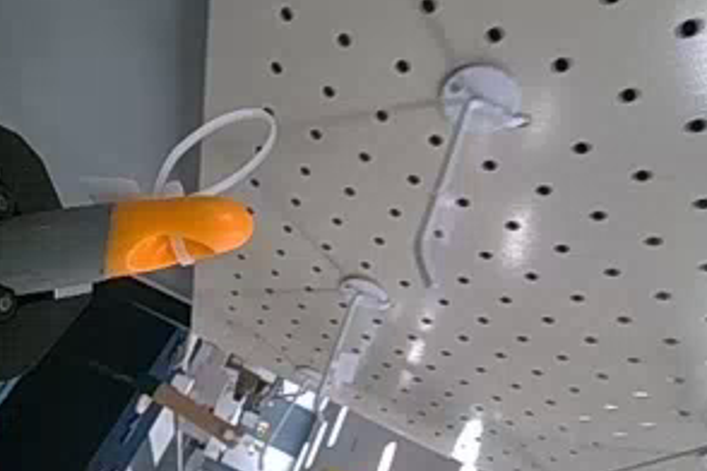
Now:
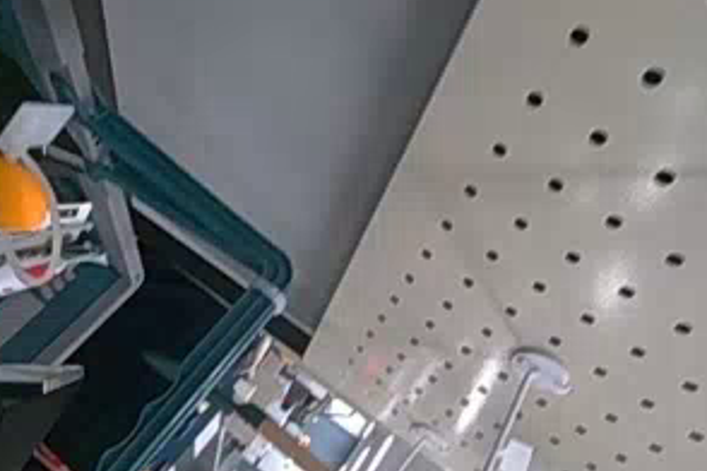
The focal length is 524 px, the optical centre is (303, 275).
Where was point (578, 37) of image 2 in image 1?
[286, 15]
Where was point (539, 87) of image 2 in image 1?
[275, 58]
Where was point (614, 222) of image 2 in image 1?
[366, 157]
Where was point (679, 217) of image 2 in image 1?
[402, 145]
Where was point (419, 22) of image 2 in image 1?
[188, 14]
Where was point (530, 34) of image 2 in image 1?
[253, 17]
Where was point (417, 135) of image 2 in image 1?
[206, 110]
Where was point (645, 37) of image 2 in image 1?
[327, 10]
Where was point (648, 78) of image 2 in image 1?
[341, 41]
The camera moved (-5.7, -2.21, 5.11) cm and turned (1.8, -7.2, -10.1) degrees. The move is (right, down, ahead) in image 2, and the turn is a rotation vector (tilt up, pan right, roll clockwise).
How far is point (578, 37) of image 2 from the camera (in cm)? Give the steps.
Same point in image 1: (286, 15)
Lens distortion: small
Corrected for the turn = (286, 15) rotated by (-1.8, 7.2, 10.1) degrees = (396, 40)
Shift in x = 396 - 578 = -182 px
Pixels from centre = 396 - 303 = 93 px
Depth = (focal length × move right - pixels from centre × move ahead) / shift = (524 × (-5.7) - 93 × 5.11) / (-182) = (-2986.8 - 475.23) / (-182) = -3462.03 / (-182) = 19.0 cm
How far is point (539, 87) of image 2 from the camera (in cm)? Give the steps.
Same point in image 1: (275, 58)
Lens distortion: small
Corrected for the turn = (275, 58) rotated by (-1.8, 7.2, 10.1) degrees = (377, 80)
Shift in x = 377 - 539 = -162 px
Pixels from centre = 377 - 303 = 74 px
Depth = (focal length × move right - pixels from centre × move ahead) / shift = (524 × (-5.7) - 74 × 5.11) / (-162) = (-2986.8 - 378.14) / (-162) = -3364.94 / (-162) = 20.8 cm
